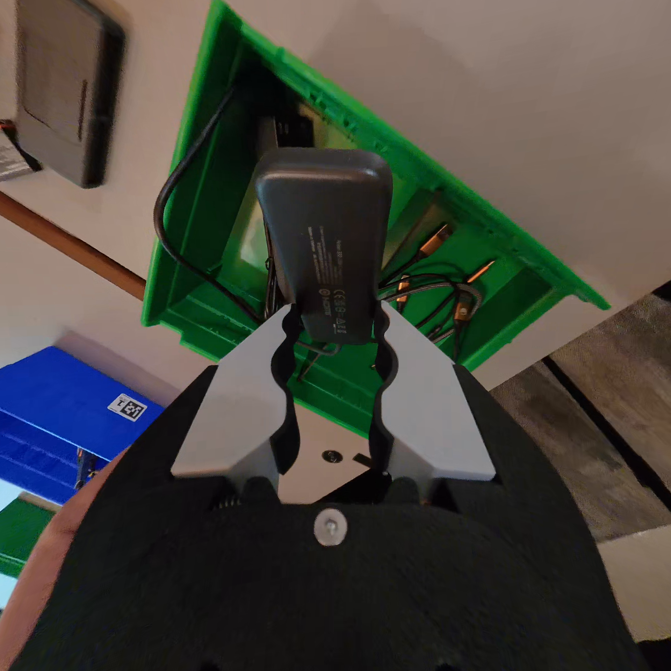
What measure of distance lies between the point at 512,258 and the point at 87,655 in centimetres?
32.4

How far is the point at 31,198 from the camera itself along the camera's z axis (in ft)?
0.953

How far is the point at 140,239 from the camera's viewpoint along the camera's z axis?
30.3 centimetres

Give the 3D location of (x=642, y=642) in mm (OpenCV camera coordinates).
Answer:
(353, 353, 324)

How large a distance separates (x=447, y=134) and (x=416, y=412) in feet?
0.801

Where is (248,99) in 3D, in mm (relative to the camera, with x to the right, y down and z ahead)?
(-57, -155, 185)

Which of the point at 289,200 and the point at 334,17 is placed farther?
the point at 334,17

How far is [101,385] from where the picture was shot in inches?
15.82

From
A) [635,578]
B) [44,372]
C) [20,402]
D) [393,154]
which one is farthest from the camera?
[635,578]

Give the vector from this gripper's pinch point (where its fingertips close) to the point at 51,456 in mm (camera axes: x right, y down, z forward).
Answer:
(-470, 215, 313)

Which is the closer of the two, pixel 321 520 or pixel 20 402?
pixel 321 520

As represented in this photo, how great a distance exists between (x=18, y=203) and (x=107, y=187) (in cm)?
12.6

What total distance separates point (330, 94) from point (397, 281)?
0.547 ft

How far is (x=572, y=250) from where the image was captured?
0.262m

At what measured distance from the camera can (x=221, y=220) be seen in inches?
9.93

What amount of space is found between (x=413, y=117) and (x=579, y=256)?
197 mm

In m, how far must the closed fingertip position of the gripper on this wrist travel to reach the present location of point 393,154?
0.112

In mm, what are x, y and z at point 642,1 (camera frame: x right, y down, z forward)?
(194, -211, 178)

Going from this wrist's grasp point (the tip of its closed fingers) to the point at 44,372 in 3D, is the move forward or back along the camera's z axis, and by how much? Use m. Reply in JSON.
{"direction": "forward", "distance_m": 0.215}

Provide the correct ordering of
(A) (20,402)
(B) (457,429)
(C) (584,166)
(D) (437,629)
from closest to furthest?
(D) (437,629)
(B) (457,429)
(C) (584,166)
(A) (20,402)

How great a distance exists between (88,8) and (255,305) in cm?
24.0

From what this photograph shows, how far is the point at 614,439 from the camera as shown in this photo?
692 millimetres

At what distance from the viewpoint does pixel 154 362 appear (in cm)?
39.2

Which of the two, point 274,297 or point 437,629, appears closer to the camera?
point 437,629

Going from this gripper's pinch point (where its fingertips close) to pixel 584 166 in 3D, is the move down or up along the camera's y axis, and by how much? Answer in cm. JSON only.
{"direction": "up", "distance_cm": 12.2}

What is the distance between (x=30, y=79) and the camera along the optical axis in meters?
0.218

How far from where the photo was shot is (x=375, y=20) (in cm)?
19.5
